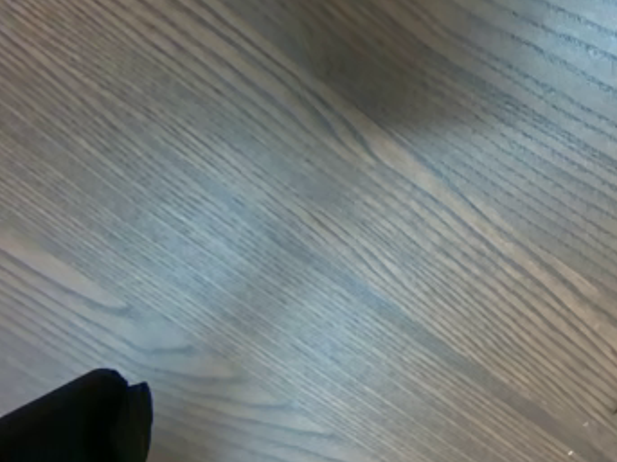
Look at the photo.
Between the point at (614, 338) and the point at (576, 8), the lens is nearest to the point at (576, 8).
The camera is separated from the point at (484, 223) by two hundred sixty-six millimetres.
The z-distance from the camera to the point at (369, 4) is two hundred thirty-five millimetres.
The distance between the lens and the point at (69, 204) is three hundred nine millimetres.
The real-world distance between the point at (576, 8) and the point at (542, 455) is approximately two hundred forty-three millimetres.
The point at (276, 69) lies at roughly two hundred fifty-six millimetres from the camera.
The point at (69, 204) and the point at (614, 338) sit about two hundred eighty millimetres from each other.
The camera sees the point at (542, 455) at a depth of three hundred twenty millimetres.
